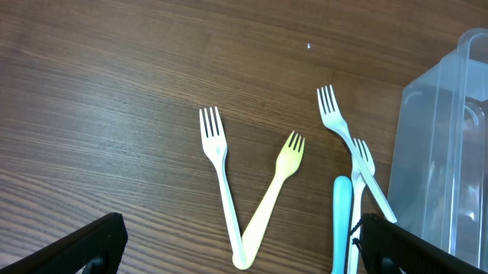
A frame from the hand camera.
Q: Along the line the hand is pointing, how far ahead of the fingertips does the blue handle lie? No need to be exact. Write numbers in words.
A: one hundred fifty-six millimetres
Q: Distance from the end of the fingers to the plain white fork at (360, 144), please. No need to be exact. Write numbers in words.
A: two hundred forty-seven millimetres
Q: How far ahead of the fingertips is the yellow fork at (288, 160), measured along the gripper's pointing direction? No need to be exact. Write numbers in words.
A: one hundred sixty-six millimetres
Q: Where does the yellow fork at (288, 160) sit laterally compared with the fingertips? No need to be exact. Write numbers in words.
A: right by fifty millimetres
